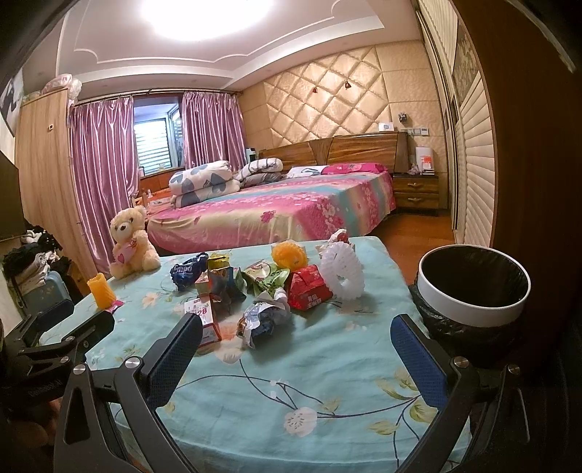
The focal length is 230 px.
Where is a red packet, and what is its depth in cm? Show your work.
Position in the image: (309, 287)
Edges: (297, 270), (314, 306)
Size in the image = √((314 − 297)² + (306 − 270)²) = 40 px
Actual size ≈ 5.3 cm
Depth = focal length × actual size ÷ size in the image = 230 × 5.3 ÷ 40 = 30.5 cm
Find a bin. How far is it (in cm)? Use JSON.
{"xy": [473, 291], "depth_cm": 29.5}
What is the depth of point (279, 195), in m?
1.099
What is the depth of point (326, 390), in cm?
17.1
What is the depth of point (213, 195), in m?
1.656
